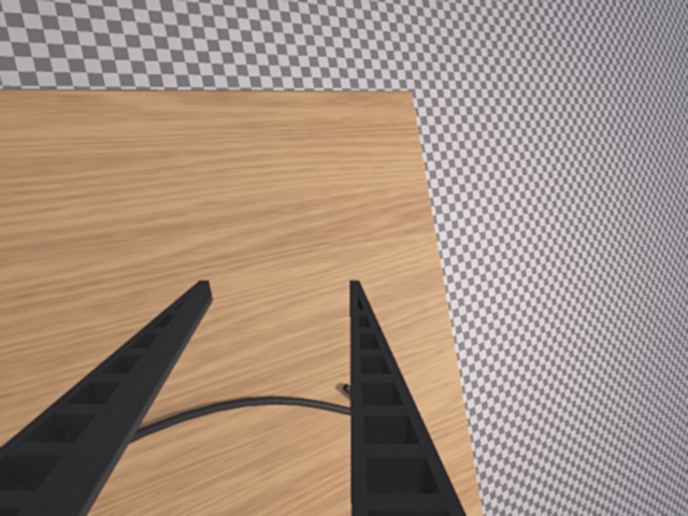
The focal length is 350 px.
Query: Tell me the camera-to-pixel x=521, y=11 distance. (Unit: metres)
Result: 1.518 m
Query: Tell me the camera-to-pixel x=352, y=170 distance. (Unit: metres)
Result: 0.268 m
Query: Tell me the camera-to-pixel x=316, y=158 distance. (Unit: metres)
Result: 0.256 m
